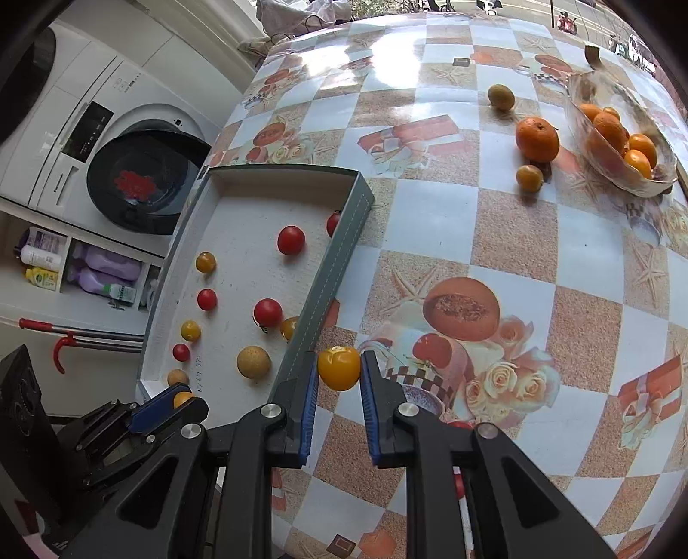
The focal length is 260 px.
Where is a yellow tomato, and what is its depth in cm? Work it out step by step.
Pixel: (338, 363)
Edge pixels: (339, 346), (339, 391)
Size in the image = 391 - 346 = 45 px
Actual size ≈ 2.1 cm
Depth = focal length × actual size / size in the image = 260 × 2.1 / 45 = 12.1 cm
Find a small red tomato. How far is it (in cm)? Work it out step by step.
Pixel: (290, 239)
Edge pixels: (291, 225), (291, 254)
Size in the image = 254 - 225 = 29 px
Actual size ≈ 2.4 cm
Depth = focal length × actual size / size in the image = 260 × 2.4 / 29 = 21.5 cm
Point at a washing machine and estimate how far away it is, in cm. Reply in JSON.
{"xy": [130, 169], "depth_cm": 47.0}
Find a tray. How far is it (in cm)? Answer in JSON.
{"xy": [235, 216], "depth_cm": 27.1}
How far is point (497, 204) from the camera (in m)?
0.160
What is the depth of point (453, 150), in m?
0.182
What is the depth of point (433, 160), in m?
0.188
